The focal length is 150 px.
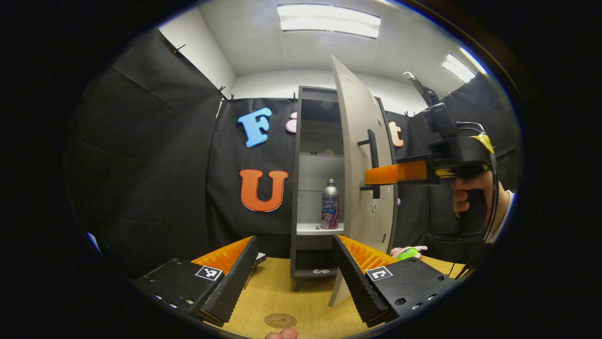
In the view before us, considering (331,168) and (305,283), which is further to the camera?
(331,168)

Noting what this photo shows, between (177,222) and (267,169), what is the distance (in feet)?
2.316

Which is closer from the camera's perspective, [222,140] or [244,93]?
[222,140]

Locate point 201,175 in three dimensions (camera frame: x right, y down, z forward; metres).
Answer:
(-0.637, 0.039, 0.837)

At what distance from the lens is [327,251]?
2.122 feet

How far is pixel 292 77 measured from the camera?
71.46 inches

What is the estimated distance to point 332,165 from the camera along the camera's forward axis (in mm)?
797

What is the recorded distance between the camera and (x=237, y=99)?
1150 mm

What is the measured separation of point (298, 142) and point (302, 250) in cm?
58.9

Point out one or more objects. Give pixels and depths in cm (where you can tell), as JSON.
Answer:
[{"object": "coaster", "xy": [280, 320]}, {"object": "bottle", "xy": [330, 204], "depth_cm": 50.6}, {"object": "cabinet", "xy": [316, 178], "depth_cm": 76.4}, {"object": "bench", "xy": [301, 301]}, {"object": "white shelf", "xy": [311, 229], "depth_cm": 48.0}]

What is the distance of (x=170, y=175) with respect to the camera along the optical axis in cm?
60.9

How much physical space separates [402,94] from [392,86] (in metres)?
0.211

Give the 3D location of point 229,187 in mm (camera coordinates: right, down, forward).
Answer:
(-455, 130, 904)

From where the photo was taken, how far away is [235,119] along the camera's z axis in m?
1.087

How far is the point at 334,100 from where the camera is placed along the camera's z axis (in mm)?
603

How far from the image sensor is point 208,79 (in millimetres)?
821

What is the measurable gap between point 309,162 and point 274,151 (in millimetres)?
346
